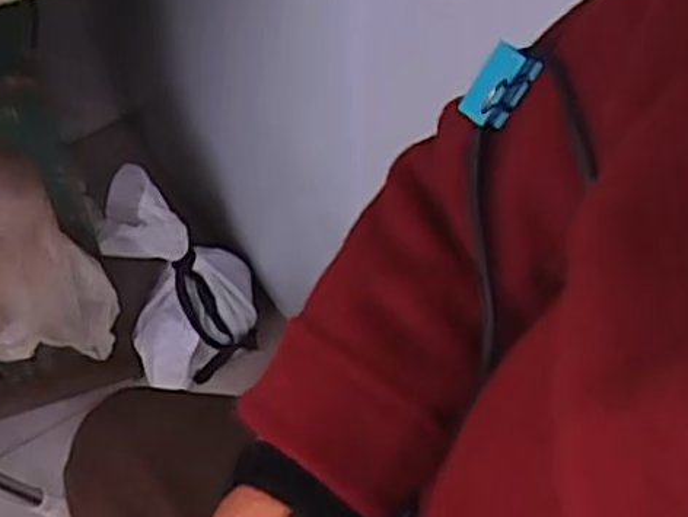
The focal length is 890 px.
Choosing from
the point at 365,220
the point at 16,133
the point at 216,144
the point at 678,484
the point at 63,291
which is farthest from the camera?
the point at 216,144

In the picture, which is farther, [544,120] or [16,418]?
[16,418]

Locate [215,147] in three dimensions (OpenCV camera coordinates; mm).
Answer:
(-154, -132, 1051)

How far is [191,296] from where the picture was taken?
108.4cm

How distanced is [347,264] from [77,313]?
60.0cm

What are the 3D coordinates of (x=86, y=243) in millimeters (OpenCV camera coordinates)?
(-278, -15, 945)

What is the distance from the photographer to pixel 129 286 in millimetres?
1123

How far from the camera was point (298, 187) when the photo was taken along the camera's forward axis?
1.146m

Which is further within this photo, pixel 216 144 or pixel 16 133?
pixel 216 144

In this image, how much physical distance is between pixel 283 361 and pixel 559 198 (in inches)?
5.38

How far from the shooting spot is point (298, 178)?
3.693 ft

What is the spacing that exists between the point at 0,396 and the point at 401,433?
82.0cm

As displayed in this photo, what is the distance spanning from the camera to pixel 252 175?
1110mm

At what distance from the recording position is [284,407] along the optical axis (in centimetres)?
38.4

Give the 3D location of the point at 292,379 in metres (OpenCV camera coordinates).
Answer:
(-0.023, 0.053, 0.391)

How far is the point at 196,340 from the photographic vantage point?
108.8 centimetres

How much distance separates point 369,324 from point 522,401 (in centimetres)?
11.5

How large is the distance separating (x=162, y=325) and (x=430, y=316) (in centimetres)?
74.2

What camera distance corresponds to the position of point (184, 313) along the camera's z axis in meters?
1.081

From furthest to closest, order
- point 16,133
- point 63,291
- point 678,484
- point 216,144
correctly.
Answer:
point 216,144, point 63,291, point 16,133, point 678,484

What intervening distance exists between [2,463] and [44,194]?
17.04 inches

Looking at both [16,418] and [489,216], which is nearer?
[489,216]

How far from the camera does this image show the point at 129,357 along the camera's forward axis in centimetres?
112.5
